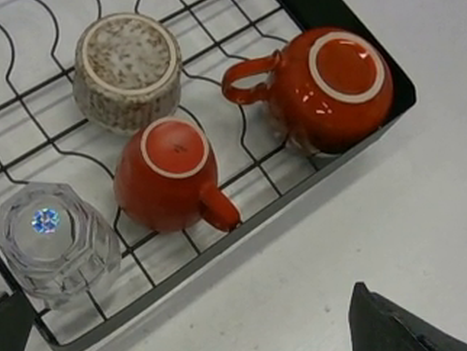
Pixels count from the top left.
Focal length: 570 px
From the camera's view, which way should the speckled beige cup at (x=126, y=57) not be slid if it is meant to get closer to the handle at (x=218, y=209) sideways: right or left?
left

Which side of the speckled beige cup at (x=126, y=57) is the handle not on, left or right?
left

